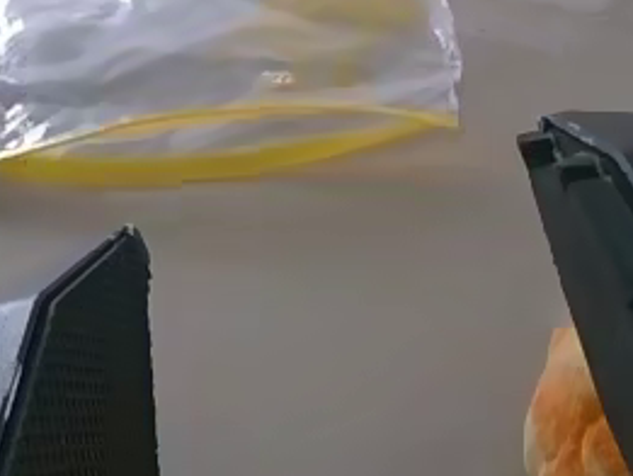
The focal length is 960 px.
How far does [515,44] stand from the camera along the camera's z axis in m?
0.341

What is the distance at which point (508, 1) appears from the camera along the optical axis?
360mm

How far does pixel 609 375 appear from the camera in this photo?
0.078 meters

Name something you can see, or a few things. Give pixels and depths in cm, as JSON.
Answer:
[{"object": "snack", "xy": [588, 465], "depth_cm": 18.8}]

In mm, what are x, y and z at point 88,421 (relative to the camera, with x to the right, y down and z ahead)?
(-19, 15, 81)

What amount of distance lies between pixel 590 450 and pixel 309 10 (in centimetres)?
22.4

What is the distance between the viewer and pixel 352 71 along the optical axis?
0.342 meters

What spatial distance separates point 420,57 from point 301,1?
5.8 cm

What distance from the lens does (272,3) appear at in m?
0.372

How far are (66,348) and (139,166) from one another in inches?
9.98

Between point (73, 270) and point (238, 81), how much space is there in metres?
0.266

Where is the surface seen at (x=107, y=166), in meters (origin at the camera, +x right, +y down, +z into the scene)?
(-0.073, -0.025, 0.332)

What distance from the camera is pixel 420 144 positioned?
1.049 feet

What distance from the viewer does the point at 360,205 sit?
305 millimetres

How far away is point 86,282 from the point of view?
8.9 centimetres
